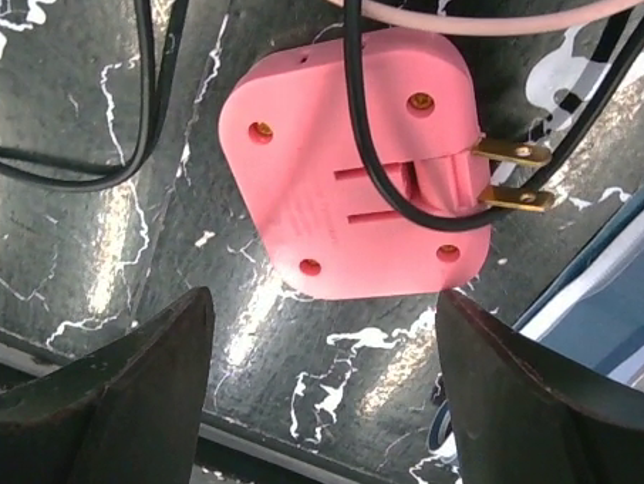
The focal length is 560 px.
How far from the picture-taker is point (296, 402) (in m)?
0.215

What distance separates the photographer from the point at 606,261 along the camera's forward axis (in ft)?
0.475

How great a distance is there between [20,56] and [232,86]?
0.056 m

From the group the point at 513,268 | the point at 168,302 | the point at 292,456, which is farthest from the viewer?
the point at 292,456

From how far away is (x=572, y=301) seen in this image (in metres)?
0.155

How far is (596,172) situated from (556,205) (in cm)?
1.3

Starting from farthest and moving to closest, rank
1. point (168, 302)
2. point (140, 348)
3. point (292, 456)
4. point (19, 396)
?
point (292, 456)
point (168, 302)
point (140, 348)
point (19, 396)

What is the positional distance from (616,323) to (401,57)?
10.4 centimetres

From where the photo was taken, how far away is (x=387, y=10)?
10.8cm

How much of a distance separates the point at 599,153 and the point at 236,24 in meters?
0.090

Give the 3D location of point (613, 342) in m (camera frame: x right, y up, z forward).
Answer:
(0.086, -0.030, 0.162)

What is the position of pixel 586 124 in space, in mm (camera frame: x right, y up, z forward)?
(60, 27, 125)

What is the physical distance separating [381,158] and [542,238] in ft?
0.184

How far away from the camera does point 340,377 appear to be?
7.89 inches

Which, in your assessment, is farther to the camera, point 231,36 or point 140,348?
point 231,36

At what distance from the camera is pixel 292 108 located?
0.384 ft

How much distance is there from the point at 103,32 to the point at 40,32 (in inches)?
0.67

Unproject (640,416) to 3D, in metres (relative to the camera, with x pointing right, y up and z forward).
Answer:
(0.037, -0.020, 0.064)

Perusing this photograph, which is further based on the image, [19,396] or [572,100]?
[572,100]

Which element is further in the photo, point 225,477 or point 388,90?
point 225,477

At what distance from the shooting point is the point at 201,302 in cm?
13.6

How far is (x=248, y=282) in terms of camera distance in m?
0.178

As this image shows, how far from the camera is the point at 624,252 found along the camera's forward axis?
0.465 ft
